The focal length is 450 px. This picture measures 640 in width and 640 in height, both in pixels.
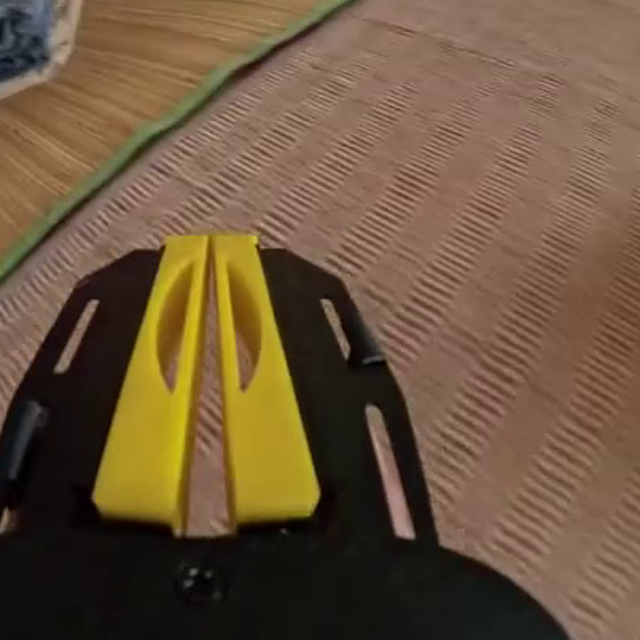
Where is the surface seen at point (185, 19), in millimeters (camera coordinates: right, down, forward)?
(-186, -443, 549)

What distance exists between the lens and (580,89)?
43.7 centimetres

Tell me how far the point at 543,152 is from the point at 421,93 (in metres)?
0.143

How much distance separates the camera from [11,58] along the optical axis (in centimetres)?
44.6

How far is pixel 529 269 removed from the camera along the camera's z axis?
0.340 metres

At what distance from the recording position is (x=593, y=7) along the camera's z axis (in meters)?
0.532

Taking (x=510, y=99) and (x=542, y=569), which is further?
(x=510, y=99)

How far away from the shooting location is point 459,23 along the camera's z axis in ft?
1.671

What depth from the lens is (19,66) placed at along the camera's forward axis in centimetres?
45.7

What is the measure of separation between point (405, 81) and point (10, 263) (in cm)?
44.8

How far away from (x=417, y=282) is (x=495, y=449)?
13.1 cm

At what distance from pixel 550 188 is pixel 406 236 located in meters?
0.148

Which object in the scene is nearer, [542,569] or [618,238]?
[542,569]

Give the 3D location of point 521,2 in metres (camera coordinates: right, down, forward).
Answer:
(0.328, -0.443, 0.537)

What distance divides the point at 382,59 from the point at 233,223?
29.4 centimetres

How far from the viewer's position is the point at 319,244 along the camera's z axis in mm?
355

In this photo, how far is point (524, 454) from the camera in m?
0.278

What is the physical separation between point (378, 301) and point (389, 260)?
0.038 m

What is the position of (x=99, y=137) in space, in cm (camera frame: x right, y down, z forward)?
(-23.8, -19.5, 42.1)

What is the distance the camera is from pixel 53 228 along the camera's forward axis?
36.1 cm
